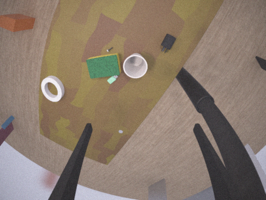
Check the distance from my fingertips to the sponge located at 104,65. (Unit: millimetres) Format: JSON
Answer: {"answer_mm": 319}
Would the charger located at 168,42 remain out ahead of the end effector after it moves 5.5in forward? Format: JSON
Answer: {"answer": true}
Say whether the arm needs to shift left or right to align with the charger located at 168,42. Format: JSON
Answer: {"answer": "right"}
